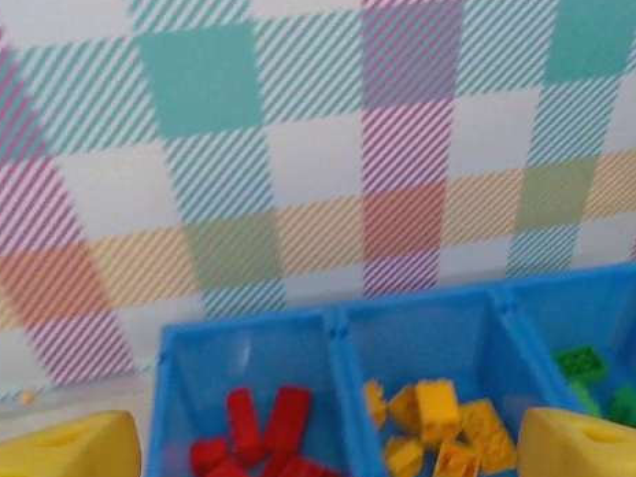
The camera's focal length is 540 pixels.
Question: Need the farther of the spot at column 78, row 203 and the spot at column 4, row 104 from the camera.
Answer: spot at column 78, row 203

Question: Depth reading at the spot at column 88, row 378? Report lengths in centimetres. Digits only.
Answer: 58.7

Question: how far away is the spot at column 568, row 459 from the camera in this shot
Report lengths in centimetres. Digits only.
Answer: 7.6

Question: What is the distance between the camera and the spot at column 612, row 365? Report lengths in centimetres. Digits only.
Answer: 54.5

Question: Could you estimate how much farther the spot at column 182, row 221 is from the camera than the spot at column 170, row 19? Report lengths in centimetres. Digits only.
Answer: 10.5

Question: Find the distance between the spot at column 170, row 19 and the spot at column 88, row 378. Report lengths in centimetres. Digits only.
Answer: 39.5

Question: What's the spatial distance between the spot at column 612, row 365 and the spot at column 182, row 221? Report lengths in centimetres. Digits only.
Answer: 45.3

